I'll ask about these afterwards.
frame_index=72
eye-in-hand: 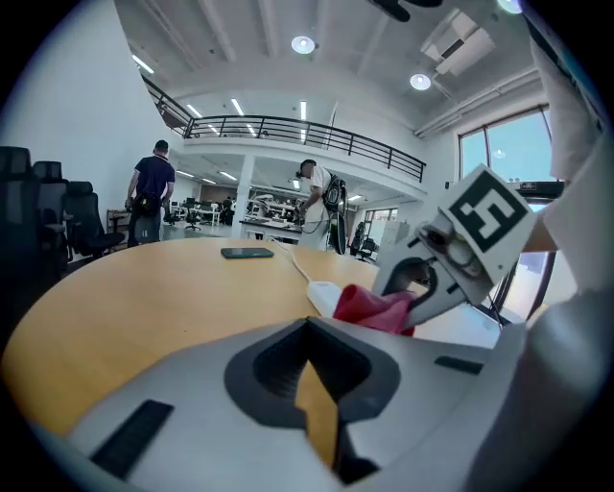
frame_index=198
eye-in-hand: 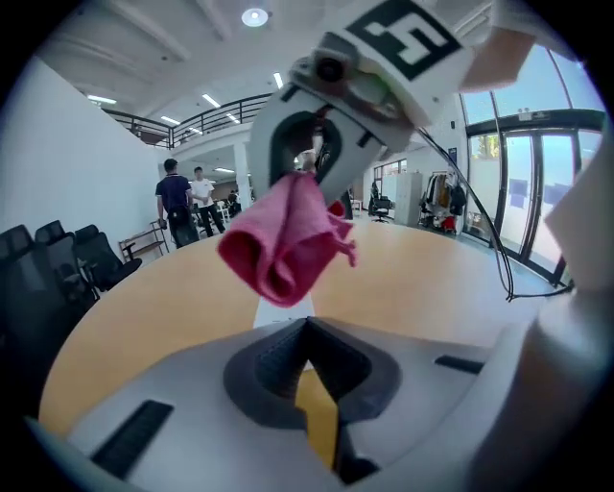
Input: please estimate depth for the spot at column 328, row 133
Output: 11.0 cm
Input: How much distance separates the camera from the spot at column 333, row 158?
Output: 11.0 cm
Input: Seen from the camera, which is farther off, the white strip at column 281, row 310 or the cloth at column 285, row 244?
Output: the white strip
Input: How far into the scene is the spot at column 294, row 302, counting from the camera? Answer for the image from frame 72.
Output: 27.0 cm
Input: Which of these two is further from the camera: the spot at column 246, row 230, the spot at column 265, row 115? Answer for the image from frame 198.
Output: the spot at column 265, row 115
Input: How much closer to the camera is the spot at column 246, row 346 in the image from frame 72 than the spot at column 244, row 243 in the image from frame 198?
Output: 2.3 cm
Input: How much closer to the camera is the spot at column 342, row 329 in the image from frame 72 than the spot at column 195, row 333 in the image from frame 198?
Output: 6.4 cm
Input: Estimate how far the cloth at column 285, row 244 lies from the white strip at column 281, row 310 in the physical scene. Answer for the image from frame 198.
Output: 15.0 cm
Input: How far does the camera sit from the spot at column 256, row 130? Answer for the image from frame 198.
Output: 10.5 cm
